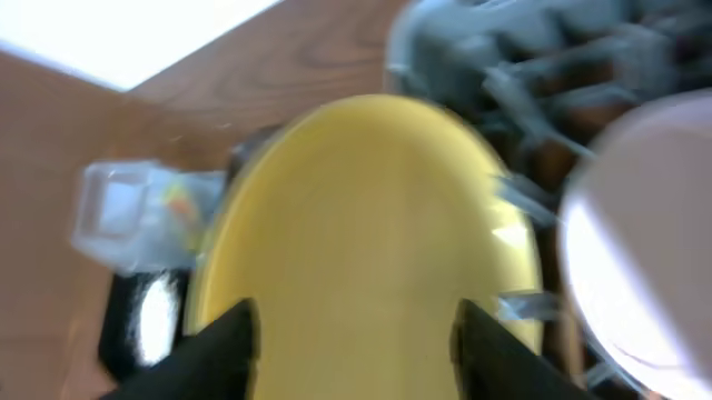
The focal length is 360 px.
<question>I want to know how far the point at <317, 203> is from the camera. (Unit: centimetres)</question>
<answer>Roughly 14.5 centimetres.</answer>
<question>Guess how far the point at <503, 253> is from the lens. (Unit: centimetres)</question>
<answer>Depth: 20.4 centimetres.</answer>
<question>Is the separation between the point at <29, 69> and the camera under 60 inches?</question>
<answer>yes</answer>
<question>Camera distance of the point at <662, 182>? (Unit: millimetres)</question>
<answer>116 millimetres from the camera.</answer>
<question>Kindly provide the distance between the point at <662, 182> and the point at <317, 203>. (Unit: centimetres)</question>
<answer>Looks like 11.9 centimetres.</answer>
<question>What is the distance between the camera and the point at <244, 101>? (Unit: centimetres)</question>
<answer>It's 51.1 centimetres away.</answer>
